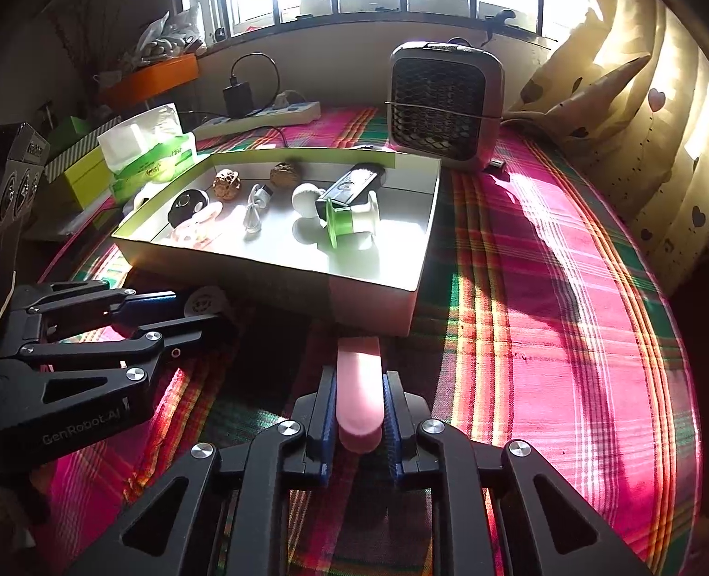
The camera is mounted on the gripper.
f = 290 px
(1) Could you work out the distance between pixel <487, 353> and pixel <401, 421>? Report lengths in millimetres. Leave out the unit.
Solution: 75
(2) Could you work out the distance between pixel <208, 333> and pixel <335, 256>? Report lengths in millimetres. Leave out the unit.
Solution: 91
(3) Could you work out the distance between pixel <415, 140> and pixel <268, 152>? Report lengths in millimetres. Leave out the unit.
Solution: 143
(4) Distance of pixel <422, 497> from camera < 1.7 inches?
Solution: No.
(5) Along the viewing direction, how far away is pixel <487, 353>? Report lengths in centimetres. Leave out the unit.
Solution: 13
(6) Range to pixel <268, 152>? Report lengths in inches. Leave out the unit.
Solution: 10
